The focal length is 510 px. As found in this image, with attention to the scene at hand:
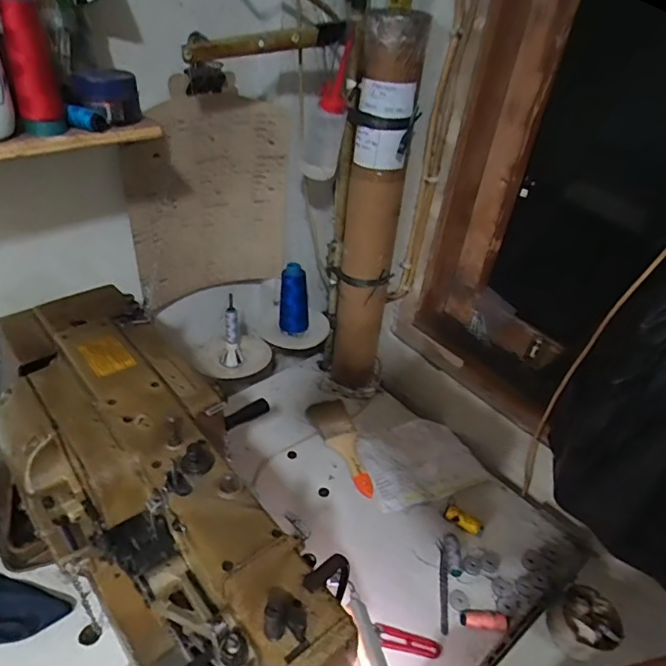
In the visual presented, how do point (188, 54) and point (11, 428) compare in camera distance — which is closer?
point (11, 428)

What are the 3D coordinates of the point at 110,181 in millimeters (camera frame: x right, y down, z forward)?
(-286, -195, 656)

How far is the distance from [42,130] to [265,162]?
1.138 feet

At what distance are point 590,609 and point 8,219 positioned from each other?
925 mm

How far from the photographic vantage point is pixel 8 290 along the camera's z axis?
0.659 metres

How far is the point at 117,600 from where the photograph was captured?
53.4 centimetres

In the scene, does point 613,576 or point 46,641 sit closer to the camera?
point 46,641

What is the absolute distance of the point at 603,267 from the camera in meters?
1.046

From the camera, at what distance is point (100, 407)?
0.466 m

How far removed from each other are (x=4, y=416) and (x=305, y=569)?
13.87 inches

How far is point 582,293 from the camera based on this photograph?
3.736ft

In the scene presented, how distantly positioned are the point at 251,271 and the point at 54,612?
1.802 feet

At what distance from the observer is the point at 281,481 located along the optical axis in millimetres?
806

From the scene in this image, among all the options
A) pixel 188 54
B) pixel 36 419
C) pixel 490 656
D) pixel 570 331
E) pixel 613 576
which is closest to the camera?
pixel 36 419

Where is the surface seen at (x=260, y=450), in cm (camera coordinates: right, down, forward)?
(-12.3, 19.8, 85.1)

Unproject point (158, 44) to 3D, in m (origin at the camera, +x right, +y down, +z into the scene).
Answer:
(-0.208, -0.342, 0.614)

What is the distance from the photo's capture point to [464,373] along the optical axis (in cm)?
87.6

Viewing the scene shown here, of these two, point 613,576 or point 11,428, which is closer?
point 11,428

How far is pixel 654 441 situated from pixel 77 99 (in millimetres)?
679

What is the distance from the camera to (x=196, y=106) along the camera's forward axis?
2.244 ft

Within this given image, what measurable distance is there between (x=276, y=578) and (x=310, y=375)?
2.152ft

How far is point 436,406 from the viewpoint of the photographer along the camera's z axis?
939mm

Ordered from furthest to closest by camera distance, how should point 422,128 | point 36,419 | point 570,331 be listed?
point 570,331 > point 422,128 > point 36,419
